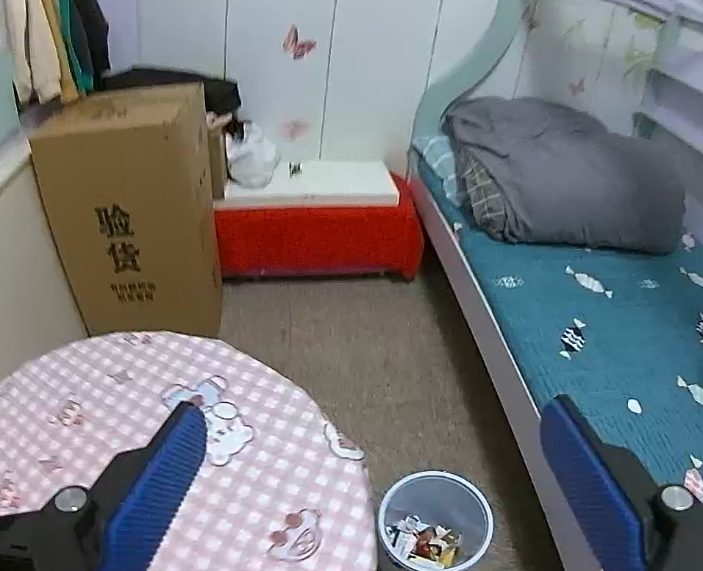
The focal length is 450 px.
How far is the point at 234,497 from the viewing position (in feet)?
1.451

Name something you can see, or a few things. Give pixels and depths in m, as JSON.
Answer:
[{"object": "bin", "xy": [434, 529], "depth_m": 0.998}]

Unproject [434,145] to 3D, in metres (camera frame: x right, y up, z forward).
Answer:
(0.332, 0.561, 1.733)

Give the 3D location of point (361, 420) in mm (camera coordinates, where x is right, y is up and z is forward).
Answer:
(29, -418, 1355)

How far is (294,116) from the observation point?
1723 mm

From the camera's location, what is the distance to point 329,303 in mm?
1757

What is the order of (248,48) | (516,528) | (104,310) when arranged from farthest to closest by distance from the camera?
(248,48) > (104,310) > (516,528)

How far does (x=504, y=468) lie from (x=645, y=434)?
0.499m

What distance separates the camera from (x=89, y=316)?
1307 mm

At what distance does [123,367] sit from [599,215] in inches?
54.91

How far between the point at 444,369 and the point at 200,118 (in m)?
1.140

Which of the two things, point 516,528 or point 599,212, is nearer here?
point 516,528

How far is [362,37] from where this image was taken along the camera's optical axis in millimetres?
1546

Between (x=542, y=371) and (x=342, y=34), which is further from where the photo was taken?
(x=342, y=34)

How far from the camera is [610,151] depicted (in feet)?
4.442

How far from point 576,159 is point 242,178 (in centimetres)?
118.2

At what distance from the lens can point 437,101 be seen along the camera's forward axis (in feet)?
5.651

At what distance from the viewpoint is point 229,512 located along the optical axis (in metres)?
0.428
